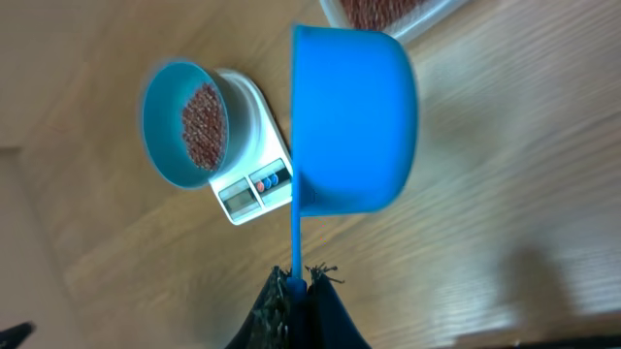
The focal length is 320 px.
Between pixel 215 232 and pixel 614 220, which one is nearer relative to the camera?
pixel 614 220

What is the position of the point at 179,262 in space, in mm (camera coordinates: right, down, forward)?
(-253, 176, 620)

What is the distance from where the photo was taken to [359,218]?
1.387 ft

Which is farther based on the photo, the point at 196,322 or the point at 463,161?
the point at 196,322

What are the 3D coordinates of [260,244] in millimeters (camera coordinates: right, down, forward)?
(-77, 117, 513)

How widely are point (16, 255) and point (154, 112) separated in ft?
2.55

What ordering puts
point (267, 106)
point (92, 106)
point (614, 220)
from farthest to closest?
1. point (92, 106)
2. point (267, 106)
3. point (614, 220)

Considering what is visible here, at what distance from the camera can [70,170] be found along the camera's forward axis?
78.2 cm

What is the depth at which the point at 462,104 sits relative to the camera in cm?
34.4

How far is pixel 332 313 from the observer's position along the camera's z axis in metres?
0.07

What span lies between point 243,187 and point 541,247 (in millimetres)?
385

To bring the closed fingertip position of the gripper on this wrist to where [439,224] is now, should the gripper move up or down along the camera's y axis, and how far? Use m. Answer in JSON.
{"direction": "down", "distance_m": 0.026}

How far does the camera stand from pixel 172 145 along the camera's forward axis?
0.48m

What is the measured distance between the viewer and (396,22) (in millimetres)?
326

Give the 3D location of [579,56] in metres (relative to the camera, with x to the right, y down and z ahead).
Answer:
(0.254, -0.109, 0.291)

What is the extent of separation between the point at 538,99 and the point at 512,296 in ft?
0.70

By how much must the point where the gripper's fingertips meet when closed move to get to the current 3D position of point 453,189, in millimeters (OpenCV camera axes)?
(168, -16, 266)

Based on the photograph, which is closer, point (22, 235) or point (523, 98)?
point (523, 98)

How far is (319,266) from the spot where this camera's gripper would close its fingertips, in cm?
38.3

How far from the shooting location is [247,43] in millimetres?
469

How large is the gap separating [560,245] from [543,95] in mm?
154

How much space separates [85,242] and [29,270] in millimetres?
244

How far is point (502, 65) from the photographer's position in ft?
1.05

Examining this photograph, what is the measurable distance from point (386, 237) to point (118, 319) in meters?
0.73

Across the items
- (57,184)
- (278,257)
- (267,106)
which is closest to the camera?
(267,106)

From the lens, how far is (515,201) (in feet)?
1.09

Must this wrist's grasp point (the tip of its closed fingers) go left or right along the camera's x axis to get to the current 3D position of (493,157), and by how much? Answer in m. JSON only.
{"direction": "right", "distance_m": 0.200}
